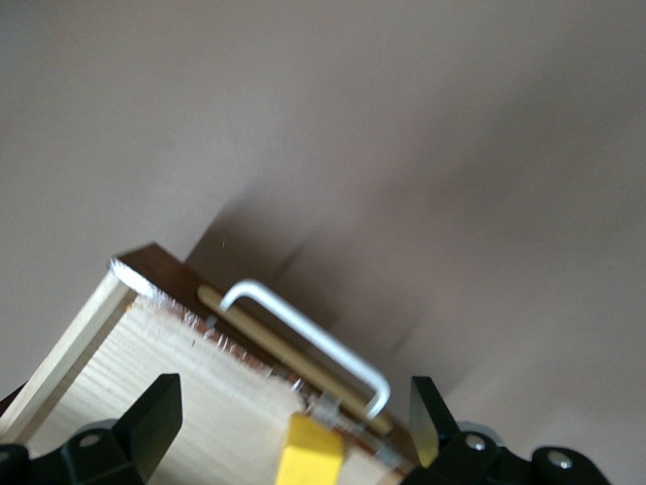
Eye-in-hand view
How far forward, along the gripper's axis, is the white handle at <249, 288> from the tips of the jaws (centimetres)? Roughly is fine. 15 centimetres.
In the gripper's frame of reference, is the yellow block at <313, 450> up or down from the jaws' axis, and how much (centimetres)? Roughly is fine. Down 15 centimetres.
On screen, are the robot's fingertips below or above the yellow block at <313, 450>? Above.
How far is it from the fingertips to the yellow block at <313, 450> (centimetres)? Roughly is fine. 23 centimetres.
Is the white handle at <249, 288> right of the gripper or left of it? Left.
